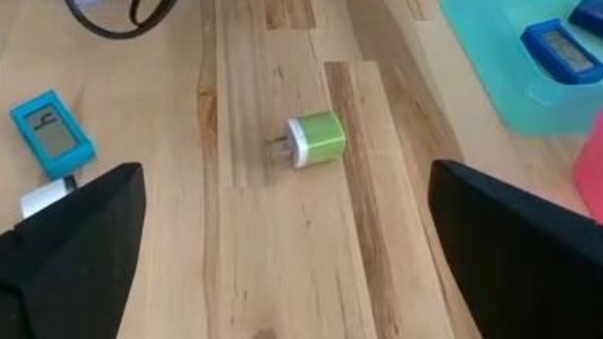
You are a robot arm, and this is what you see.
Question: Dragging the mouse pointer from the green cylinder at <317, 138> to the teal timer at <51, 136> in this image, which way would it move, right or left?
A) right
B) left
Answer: B

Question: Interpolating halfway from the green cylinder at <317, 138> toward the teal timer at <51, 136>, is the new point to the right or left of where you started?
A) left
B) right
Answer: A

